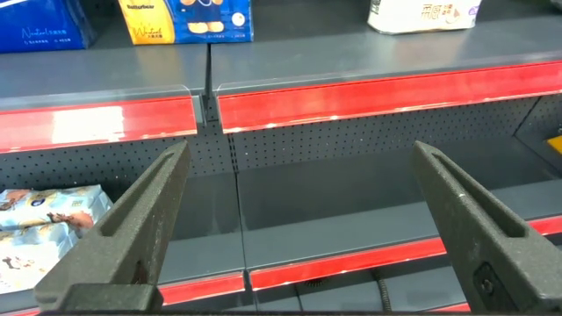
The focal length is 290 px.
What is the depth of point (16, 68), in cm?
33.0
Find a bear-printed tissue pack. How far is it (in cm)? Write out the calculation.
Location: (164, 21)
Edge pixels: (126, 22), (251, 22)
Apparent size = 251 − 126 = 125 px
Physical size ≈ 15.7 cm
Depth = focal length × physical size ÷ apparent size = 290 × 15.7 ÷ 125 = 36.4 cm
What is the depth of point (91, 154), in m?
0.687
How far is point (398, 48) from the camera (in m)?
0.374
